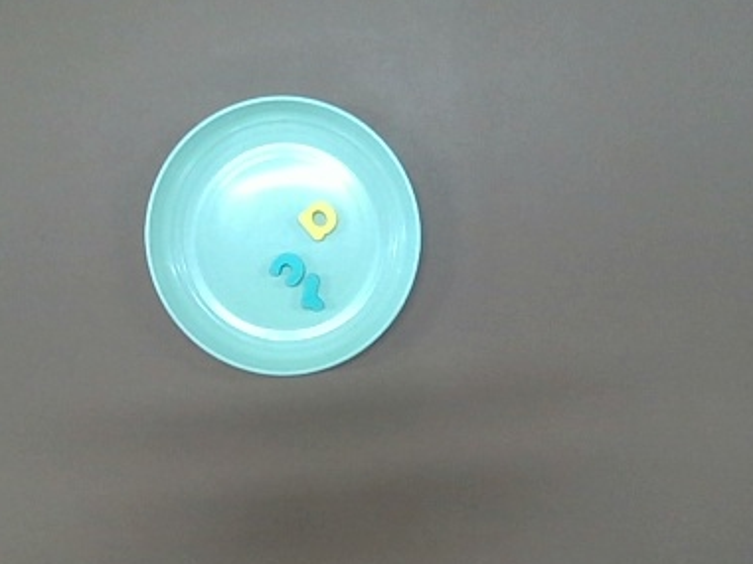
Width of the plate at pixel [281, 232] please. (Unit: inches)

Close to 7.8 in.

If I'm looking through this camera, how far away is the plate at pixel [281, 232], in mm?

About 567 mm from the camera.

